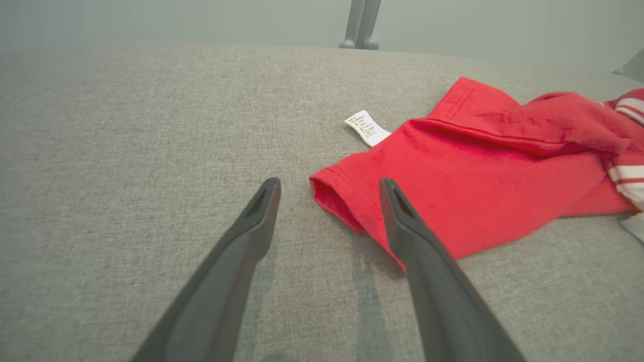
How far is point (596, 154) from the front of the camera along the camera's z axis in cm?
16.1

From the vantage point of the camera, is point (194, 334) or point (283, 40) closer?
point (194, 334)

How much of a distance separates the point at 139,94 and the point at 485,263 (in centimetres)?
27.0

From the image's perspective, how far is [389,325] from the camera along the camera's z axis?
4.50 inches

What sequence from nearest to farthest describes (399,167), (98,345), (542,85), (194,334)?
(194,334)
(98,345)
(399,167)
(542,85)

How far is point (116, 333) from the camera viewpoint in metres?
0.099

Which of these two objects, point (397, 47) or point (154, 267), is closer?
point (154, 267)

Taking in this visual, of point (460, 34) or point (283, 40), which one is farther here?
point (460, 34)

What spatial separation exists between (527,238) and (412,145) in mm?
93

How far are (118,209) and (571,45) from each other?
1.081m

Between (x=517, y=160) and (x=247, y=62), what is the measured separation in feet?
0.788

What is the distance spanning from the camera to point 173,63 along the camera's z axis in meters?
0.224

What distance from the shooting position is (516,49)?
0.669 metres

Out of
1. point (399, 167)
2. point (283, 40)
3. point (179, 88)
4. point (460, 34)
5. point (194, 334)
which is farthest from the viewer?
point (460, 34)

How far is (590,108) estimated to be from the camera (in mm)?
159

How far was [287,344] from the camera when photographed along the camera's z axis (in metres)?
0.105

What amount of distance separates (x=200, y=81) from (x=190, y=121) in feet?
0.173

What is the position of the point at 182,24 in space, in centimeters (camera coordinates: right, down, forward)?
(-28.9, -30.6, 49.3)

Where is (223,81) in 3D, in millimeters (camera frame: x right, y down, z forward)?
(-86, -79, 211)

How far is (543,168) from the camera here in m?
0.154

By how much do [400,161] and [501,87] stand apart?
0.659ft

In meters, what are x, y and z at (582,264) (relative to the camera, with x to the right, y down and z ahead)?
(0.163, 0.058, 0.144)

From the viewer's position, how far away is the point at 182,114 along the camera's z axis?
179 mm
